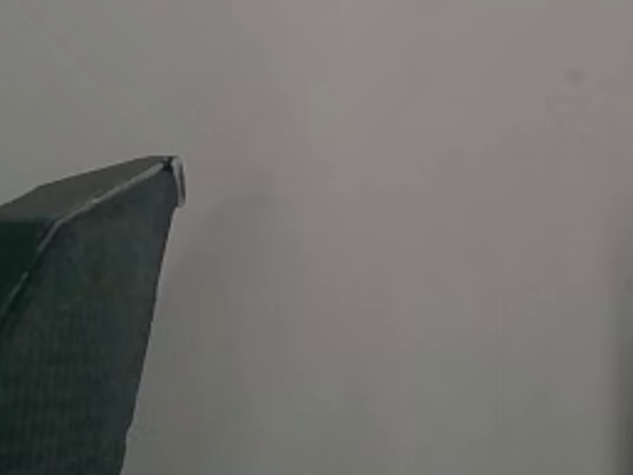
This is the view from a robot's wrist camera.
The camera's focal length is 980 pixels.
Where along the depth axis is the spot at x=399, y=124, counting from the camera?
5.3 inches

Tell me the distance between the camera and the spot at x=302, y=426.
4.4 inches

What's the camera depth reading for the spot at x=424, y=379?
4.6 inches

Which is closer: the spot at x=95, y=189, the spot at x=253, y=421?
The spot at x=95, y=189

Tell me whether the spot at x=45, y=16 is closer to the camera than the spot at x=629, y=409.
No

Compute the norm of the vector from the spot at x=302, y=426 to the spot at x=629, y=409.
1.5 inches

